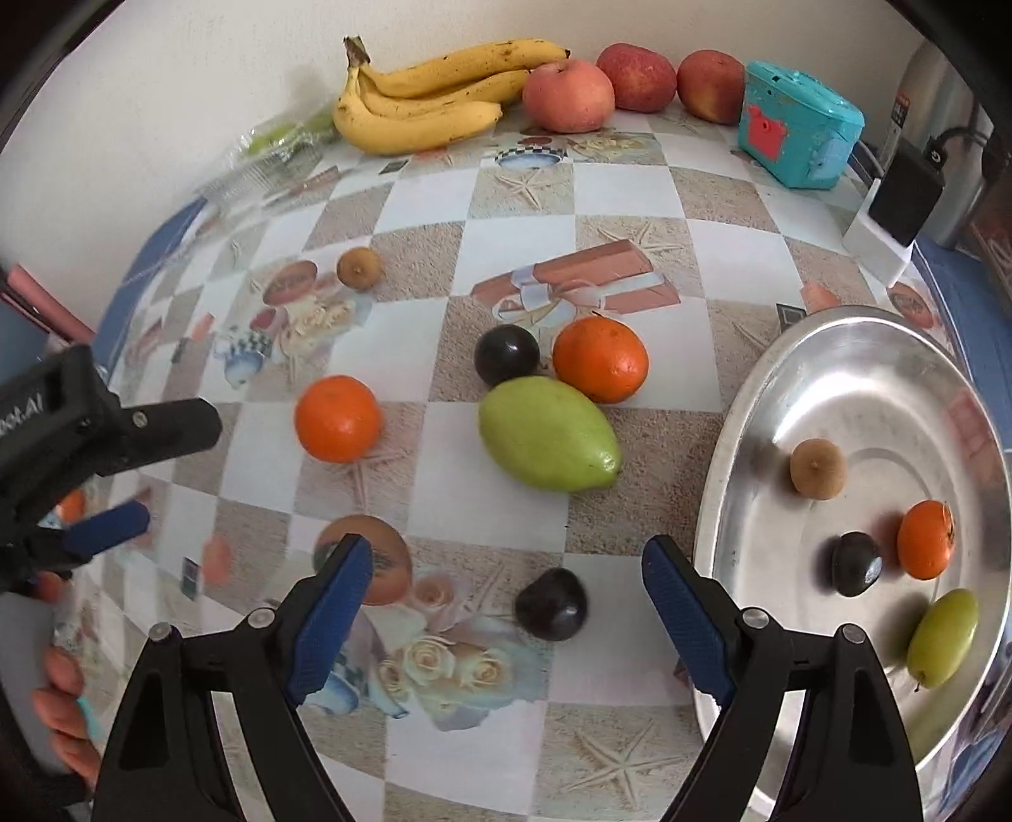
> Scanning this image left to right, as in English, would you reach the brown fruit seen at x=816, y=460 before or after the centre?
after
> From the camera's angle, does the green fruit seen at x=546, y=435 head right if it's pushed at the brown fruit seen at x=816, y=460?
yes
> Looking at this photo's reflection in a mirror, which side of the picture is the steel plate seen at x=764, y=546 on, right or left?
left
